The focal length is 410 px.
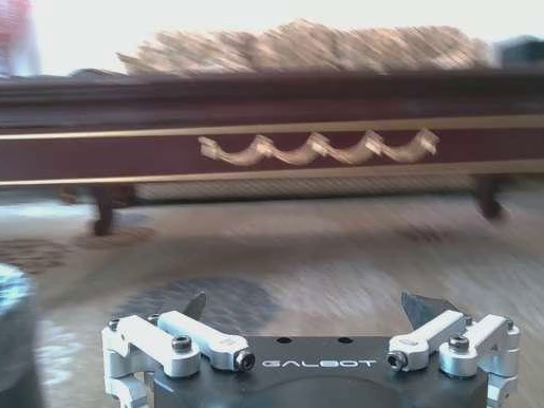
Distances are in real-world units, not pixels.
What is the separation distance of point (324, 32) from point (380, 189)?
43.14 inches

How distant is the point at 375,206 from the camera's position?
1910mm

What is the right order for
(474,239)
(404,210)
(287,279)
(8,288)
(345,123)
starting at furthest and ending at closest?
(404,210) > (474,239) > (287,279) > (345,123) > (8,288)

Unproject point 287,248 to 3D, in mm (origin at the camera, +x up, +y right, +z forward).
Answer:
(-147, 53, 1358)

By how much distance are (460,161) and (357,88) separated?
26.5cm

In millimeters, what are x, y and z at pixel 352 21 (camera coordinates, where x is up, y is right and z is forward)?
(1210, 533, 2727)

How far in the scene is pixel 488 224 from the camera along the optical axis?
153.6 cm

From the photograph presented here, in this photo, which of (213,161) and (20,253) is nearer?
(213,161)

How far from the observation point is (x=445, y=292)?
989 mm

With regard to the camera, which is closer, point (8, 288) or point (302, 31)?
point (8, 288)

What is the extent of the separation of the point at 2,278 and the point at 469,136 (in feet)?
2.67

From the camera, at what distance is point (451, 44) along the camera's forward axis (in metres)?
2.44

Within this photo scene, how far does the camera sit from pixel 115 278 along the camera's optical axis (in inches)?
45.73

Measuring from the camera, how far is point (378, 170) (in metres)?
0.84

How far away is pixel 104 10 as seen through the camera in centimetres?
271.7

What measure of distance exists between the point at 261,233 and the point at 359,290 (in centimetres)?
60.3

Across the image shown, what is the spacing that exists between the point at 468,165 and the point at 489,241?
24.92 inches

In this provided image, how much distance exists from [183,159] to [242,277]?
42.8 cm

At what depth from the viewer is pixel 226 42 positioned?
8.107 ft

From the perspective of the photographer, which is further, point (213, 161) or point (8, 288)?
point (213, 161)

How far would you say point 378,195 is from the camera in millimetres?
2070

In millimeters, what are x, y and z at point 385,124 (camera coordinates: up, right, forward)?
(158, 224, 814)

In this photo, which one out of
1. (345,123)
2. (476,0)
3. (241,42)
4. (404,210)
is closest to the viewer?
(345,123)
